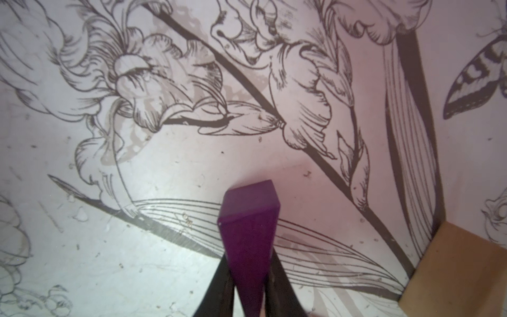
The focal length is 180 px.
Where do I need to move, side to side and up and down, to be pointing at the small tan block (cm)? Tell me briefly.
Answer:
Translate 11.1 centimeters right and 1.2 centimeters down.
